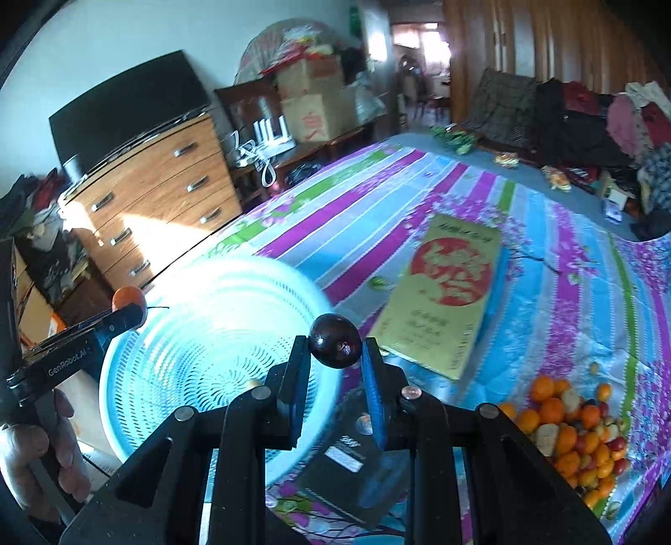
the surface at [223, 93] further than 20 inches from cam yes
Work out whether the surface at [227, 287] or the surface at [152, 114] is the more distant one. surface at [152, 114]
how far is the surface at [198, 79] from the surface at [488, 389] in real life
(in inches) 66
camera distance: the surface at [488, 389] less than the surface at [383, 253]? yes
